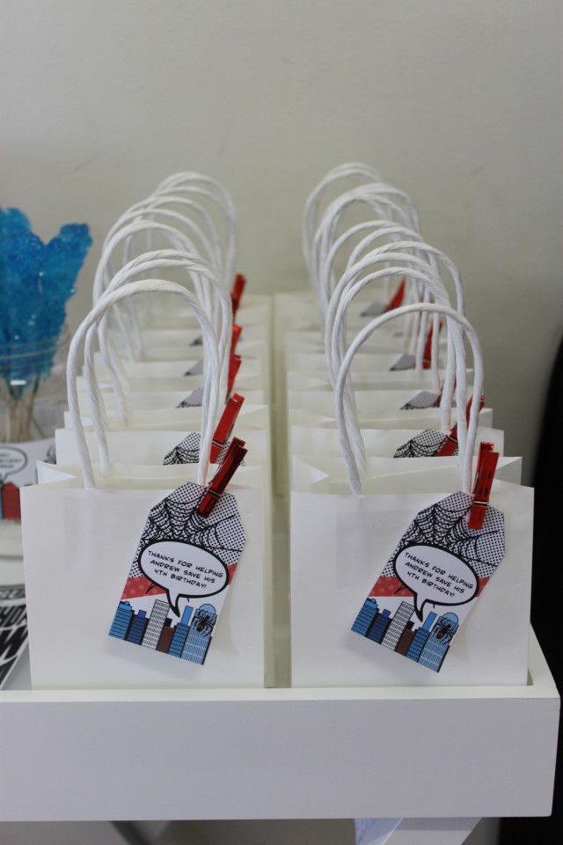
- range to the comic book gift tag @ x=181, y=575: 73.3 cm.
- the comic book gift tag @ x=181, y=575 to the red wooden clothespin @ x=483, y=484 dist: 16.4 cm.
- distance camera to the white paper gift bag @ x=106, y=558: 73.9 cm.
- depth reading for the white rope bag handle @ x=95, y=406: 74.6 cm.
